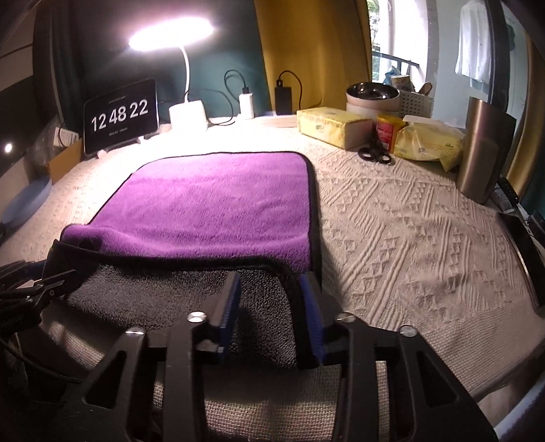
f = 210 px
How far is point (x=106, y=286) from where the picture was taken, in cm? 12.7 centimeters
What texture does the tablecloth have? The tablecloth has a raised, knit-like geometric texture.
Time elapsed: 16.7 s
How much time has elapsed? 16.7 s
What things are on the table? Purple and black cloth, lamp, digital clock, scissors, yellow packages, metal tumbler, phone
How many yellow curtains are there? One
The lit desk lamp at (x=186, y=110) — depth, in cm? 44.2 centimeters
From the viewpoint of this shot, is point (x=168, y=166) under 52 centimeters away? Yes
which one closer to camera, point (x=260, y=268) or point (x=347, y=143)? Point (x=260, y=268)
